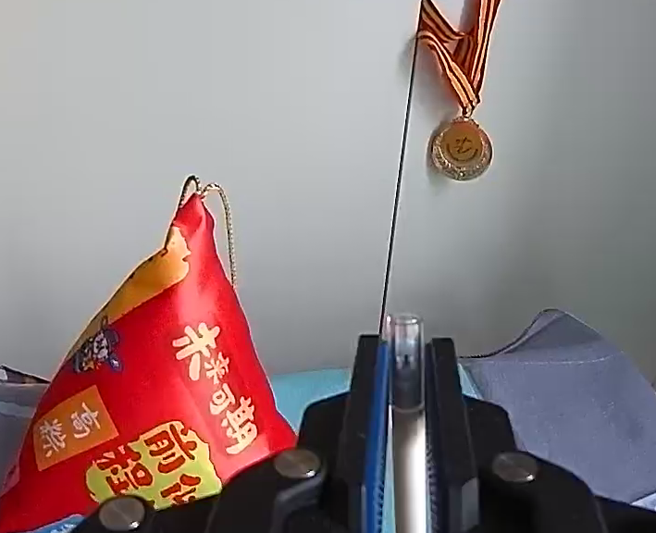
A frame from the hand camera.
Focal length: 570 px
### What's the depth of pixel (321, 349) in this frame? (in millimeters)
708 mm

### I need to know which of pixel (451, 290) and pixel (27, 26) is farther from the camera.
pixel (451, 290)

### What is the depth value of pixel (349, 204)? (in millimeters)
597 mm

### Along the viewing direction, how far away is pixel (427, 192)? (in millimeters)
601 mm

